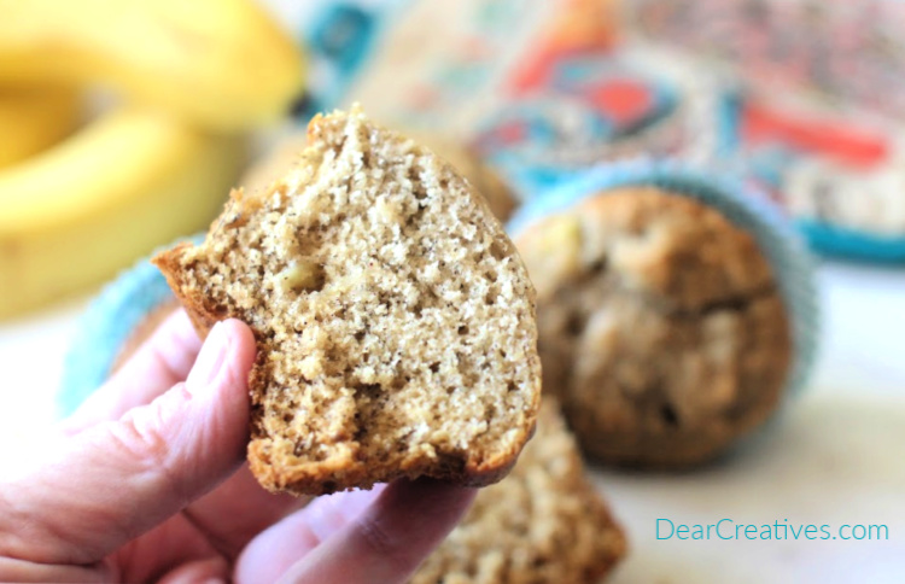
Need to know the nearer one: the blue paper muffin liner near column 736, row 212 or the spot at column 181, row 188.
The blue paper muffin liner near column 736, row 212.
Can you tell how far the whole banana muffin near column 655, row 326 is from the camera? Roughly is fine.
Approximately 310 mm.
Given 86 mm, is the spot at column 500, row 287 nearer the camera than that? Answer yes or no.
No.
